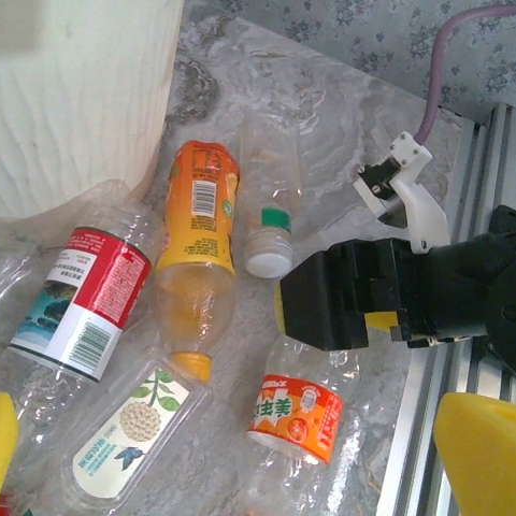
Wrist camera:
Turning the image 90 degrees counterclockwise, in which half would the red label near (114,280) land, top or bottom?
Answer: bottom
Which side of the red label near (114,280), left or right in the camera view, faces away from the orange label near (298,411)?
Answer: left
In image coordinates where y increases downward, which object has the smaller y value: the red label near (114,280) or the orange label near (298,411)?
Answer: the red label
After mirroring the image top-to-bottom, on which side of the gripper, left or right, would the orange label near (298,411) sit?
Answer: right
